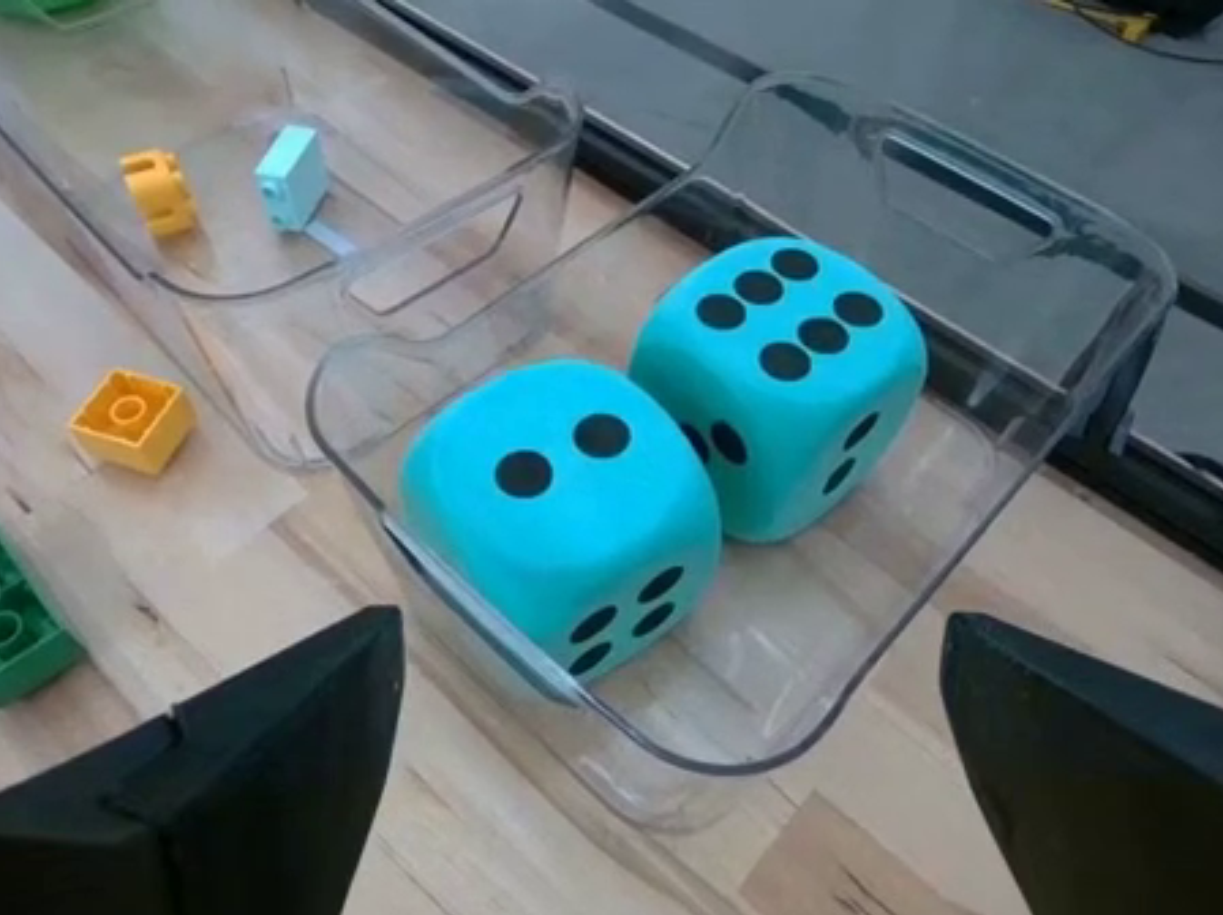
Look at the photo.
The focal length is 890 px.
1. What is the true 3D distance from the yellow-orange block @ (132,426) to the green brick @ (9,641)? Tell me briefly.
About 9.4 cm apart.
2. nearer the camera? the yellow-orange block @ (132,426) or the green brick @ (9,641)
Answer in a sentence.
It looks like the green brick is nearer.
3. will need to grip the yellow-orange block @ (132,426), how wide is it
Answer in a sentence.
I'd put it at 3.9 cm.
